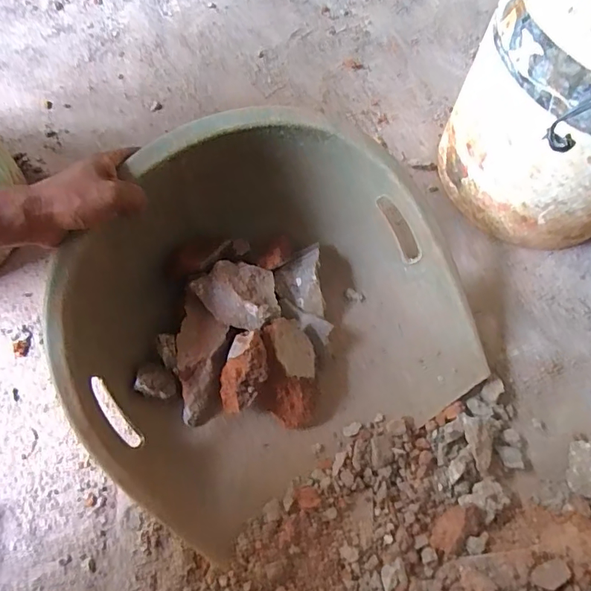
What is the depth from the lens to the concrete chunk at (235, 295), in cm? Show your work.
Edges: (189, 286), (274, 286)
Physical size across the line of sight ≈ 9.8 cm
Apparent size = 274 − 189 = 85 px
Focal length ≈ 490 px
Depth = focal length × physical size / apparent size = 490 × 9.8 / 85 = 56.5 cm
